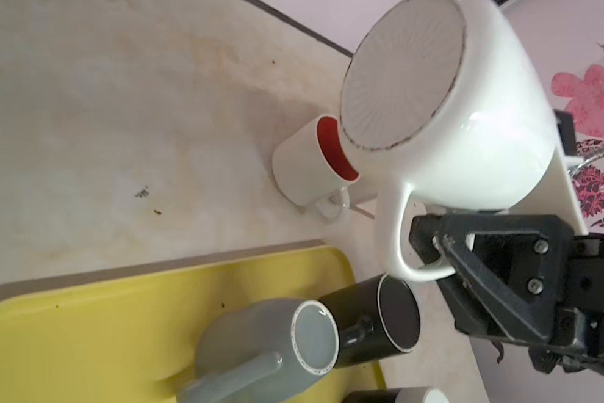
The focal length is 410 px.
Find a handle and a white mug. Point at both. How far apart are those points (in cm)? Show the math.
Handle: at (214, 386), depth ≈ 28.8 cm
White mug: at (446, 113), depth ≈ 16.7 cm
Difference in the image plane ≈ 20.5 cm
Depth difference = 28.8 - 16.7 = 12.1 cm
Total distance = √(difference in the image plane² + depth difference²) = √(20.5² + 12.1²) = 23.8 cm
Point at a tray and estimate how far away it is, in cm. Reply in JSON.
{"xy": [75, 358], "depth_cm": 27.5}
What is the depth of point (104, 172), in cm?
33.6
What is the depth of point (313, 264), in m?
0.499
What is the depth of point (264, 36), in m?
0.591
